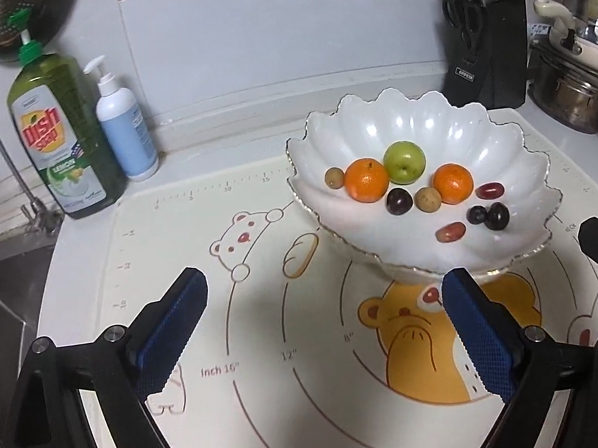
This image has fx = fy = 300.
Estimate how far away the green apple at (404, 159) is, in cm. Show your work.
Physical size ≈ 4.9 cm
Edges: (396, 141), (414, 182)
Size in the image = sqrt((414 - 396)^2 + (182 - 141)^2) = 45 px
Distance = focal length * physical size / size in the image = 300 * 4.9 / 45 = 32.7 cm
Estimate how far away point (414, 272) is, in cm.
18.7
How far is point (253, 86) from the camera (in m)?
0.437
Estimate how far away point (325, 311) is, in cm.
24.3
